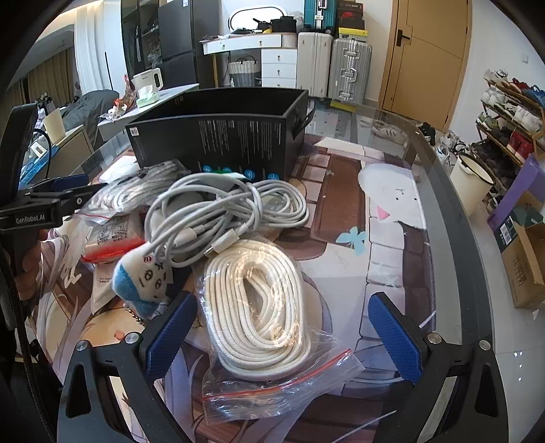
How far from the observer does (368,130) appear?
0.350 m

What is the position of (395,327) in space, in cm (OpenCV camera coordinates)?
(4.8, 3.9, 7.4)

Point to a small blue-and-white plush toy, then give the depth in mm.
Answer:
[143, 279], 93 mm

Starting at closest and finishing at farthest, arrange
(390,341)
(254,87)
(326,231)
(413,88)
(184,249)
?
(390,341)
(184,249)
(326,231)
(254,87)
(413,88)

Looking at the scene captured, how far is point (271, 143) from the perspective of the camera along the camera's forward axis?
0.483 feet

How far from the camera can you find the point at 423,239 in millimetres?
161

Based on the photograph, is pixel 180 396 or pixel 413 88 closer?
pixel 180 396

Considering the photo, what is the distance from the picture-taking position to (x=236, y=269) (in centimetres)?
11.3

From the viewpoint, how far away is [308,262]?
0.144m

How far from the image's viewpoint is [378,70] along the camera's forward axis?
5.013 ft

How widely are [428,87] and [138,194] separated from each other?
266.9cm

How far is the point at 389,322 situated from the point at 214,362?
3.46 inches

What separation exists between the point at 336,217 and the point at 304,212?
28mm

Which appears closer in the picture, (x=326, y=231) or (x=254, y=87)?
(x=326, y=231)

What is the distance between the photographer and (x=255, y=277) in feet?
0.372

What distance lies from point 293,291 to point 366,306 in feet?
0.175

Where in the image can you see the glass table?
[443,211]

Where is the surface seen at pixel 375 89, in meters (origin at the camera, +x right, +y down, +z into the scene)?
(1.023, -1.624, 1.719)

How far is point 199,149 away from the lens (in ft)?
0.537

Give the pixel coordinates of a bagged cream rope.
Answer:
(259, 307)

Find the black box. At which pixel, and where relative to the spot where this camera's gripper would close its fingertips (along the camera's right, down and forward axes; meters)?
(218, 136), offset (-0.053, -0.117, 0.022)
